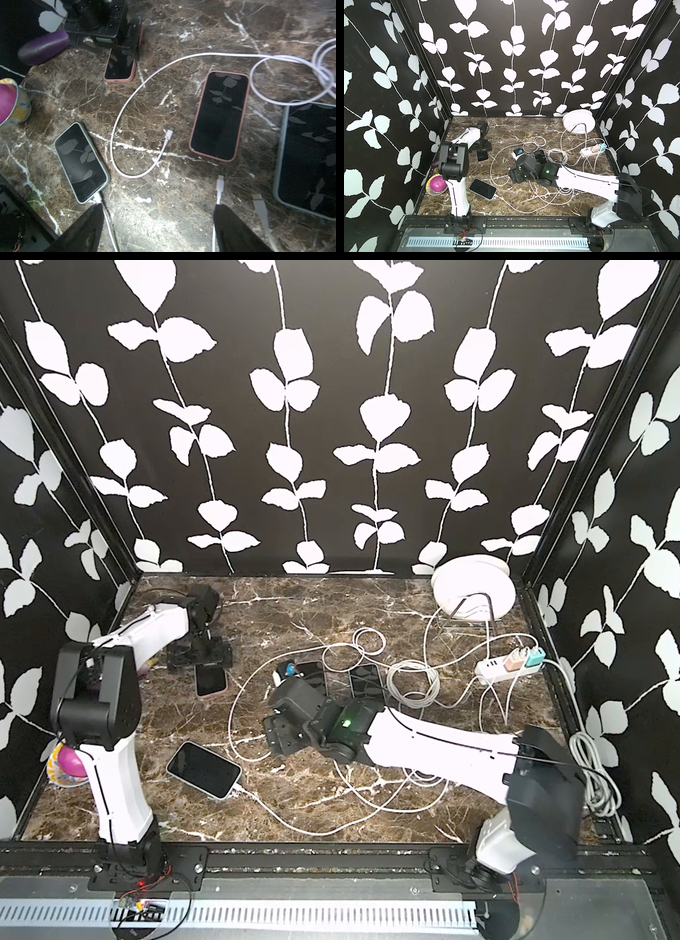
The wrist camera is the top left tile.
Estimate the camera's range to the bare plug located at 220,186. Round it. Close to 22 cm.
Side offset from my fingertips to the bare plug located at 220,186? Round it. For the bare plug located at 220,186: 10 cm right.
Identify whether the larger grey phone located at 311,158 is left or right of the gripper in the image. Looks like right.
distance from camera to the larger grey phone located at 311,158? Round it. The depth is 20 cm.
